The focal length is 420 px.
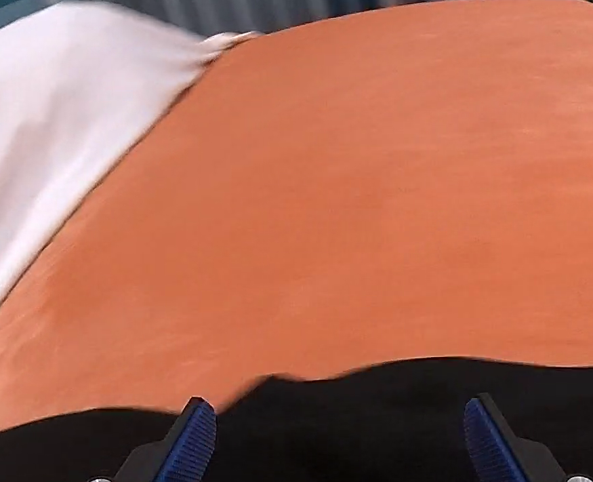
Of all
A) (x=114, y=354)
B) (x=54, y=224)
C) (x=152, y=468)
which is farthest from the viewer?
(x=54, y=224)

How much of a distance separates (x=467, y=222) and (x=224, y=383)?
209 mm

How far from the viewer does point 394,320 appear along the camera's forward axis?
9.82 inches

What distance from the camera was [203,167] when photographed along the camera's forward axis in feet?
1.73

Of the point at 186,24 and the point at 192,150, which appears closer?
the point at 192,150

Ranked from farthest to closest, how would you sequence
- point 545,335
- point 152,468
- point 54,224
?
point 54,224, point 545,335, point 152,468

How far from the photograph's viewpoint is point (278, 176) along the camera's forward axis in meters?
0.44

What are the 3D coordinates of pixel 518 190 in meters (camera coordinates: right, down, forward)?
(0.181, -0.047, 0.311)

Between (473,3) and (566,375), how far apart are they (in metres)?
1.30

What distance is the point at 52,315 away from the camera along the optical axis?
1.242 feet

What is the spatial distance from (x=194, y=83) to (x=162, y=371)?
913 mm

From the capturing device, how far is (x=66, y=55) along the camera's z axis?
692 millimetres

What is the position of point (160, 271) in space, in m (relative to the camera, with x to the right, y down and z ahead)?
(-0.125, 0.025, 0.370)

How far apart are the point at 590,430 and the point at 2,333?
1.774ft

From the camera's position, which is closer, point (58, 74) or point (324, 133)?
point (324, 133)

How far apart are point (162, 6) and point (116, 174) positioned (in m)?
1.65

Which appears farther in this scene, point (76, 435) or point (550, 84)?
point (550, 84)

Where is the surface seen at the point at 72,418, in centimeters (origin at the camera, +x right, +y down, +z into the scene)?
(-16.6, 12.1, 25.3)

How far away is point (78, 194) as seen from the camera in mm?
602

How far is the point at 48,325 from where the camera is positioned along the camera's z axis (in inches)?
14.45

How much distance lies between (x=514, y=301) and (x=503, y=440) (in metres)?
0.17

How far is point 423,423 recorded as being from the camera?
18.1 cm

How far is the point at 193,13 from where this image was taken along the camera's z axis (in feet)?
5.81
